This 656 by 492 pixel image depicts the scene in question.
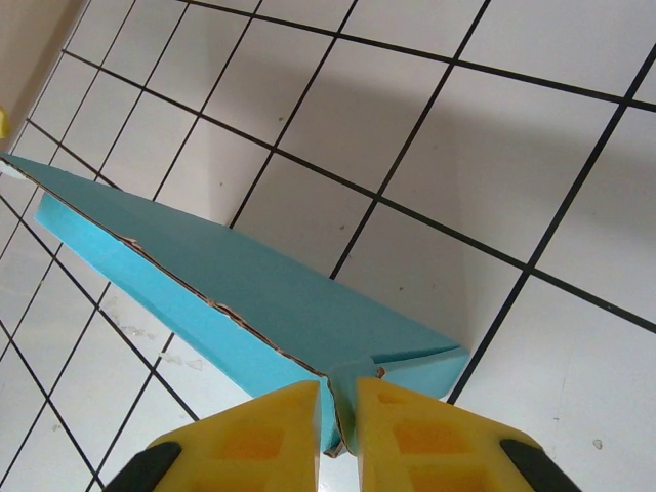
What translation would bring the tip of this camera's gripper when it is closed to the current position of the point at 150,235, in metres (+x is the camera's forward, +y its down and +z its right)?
(0.071, -0.041, -0.074)

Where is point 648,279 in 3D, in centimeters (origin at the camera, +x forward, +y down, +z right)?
(18.9, 1.4, 15.1)

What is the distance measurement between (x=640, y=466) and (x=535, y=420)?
1.65 inches

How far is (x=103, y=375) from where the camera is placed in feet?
1.15

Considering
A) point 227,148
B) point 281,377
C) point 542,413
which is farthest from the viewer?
point 227,148

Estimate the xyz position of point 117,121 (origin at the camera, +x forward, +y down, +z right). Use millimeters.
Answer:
(424, -136, -222)

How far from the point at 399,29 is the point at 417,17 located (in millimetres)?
14

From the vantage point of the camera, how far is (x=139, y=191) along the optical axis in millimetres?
381

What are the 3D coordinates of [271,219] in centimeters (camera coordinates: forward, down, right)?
(30.0, -2.2, -4.2)

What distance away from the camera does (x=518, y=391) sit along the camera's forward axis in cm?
20.3

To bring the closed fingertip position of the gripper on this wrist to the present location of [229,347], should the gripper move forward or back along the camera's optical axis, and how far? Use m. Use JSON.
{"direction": "forward", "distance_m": 0.036}

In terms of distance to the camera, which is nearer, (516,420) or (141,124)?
(516,420)

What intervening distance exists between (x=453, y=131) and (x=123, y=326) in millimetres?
308

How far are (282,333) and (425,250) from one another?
14.8cm

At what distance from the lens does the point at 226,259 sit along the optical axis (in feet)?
0.59

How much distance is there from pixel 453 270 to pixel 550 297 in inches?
2.01

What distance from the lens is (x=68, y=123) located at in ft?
1.55

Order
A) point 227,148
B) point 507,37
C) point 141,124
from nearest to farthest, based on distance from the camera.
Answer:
1. point 507,37
2. point 227,148
3. point 141,124

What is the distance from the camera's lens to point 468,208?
23.5 cm

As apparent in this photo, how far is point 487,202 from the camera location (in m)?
0.23

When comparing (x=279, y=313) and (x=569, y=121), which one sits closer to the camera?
(x=279, y=313)

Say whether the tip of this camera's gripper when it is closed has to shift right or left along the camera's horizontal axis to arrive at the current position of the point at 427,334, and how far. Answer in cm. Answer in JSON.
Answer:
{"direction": "right", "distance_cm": 5.0}

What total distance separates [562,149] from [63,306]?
17.43 inches

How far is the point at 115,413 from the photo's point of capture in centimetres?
33.2

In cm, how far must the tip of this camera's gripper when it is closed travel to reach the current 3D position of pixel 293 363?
1.7

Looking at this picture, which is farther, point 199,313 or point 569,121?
point 569,121

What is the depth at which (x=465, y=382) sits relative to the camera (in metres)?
0.21
